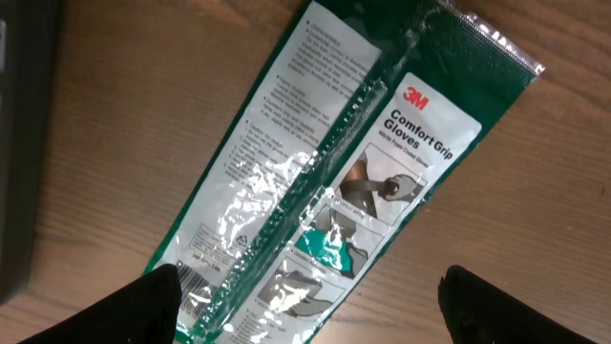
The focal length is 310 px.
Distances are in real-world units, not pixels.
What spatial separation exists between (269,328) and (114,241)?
0.14 metres

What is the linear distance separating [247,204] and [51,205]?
149mm

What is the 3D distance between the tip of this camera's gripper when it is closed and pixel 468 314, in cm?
4.5

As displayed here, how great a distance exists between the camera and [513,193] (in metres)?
0.21

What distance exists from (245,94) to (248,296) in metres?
0.15

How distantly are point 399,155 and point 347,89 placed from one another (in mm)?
53

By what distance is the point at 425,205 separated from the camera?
216 millimetres

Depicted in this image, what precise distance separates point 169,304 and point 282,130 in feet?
0.43

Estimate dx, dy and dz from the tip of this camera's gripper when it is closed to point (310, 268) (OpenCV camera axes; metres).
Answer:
(0.003, 0.035, 0.127)

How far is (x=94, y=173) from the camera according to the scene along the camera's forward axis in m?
0.22

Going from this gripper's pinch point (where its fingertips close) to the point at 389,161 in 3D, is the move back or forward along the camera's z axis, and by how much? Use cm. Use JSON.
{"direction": "forward", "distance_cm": 10.6}

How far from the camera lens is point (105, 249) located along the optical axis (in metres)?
0.24

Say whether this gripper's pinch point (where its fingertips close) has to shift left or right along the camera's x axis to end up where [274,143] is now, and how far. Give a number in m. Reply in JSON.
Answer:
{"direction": "left", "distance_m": 0.021}

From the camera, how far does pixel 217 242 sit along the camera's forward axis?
22.8 centimetres

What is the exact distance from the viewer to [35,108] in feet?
0.64

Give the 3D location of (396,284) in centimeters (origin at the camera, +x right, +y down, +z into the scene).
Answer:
(6.7, 8.5, 23.4)

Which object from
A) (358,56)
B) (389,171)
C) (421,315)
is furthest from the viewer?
(421,315)

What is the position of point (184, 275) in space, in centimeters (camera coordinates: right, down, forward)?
(-9.5, 7.9, 23.8)

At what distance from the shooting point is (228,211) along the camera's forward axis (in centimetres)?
22.1

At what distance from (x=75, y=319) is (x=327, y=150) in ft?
0.53

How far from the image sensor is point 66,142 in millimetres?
213

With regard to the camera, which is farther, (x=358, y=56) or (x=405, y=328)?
(x=405, y=328)

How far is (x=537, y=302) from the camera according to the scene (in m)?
0.23

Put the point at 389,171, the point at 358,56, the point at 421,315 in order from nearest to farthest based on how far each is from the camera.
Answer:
the point at 358,56
the point at 389,171
the point at 421,315

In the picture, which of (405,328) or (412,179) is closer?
(412,179)

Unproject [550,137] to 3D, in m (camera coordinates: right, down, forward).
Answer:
(0.157, -0.023, 0.199)

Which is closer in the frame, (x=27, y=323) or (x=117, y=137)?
(x=117, y=137)
